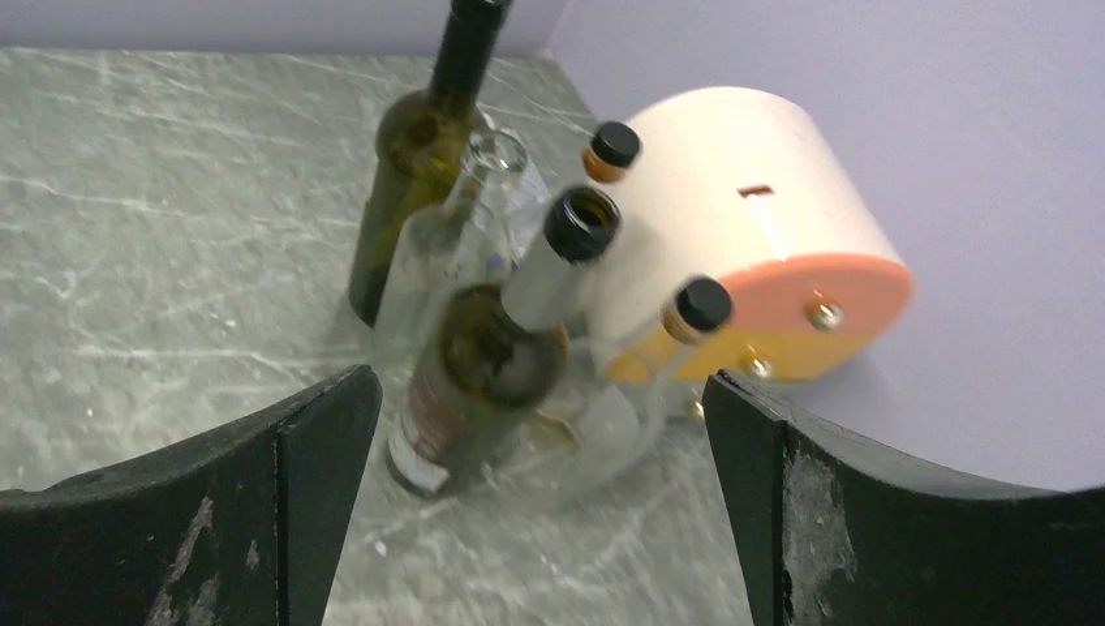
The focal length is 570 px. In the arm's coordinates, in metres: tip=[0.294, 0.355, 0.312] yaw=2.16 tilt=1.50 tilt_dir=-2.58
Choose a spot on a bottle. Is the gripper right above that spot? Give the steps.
Bottle: pixel (489, 368)
Spot straight below the gripper: (376, 581)
Offset right in the picture ≈ 0.015 m
Offset up in the picture ≈ 0.068 m
Picture right, in the arm's axes = (cos(yaw), sin(yaw)) = (cos(2.16), sin(2.16)) = (-0.556, 0.831)
Picture up, in the arm's axes = (-sin(yaw), cos(yaw)) = (-0.831, -0.556)
Move = offset right × picture right + offset up × picture up = 0.015 × (-0.556, 0.831) + 0.068 × (-0.831, -0.556) = (-0.065, -0.025) m
Target = tip + move = (0.294, 0.355) + (-0.065, -0.025) = (0.229, 0.330) m
Distance to move = √((-0.065)² + (-0.025)²) = 0.070 m
Lined up (within 0.02 m)? 0.070 ≥ 0.02, so no
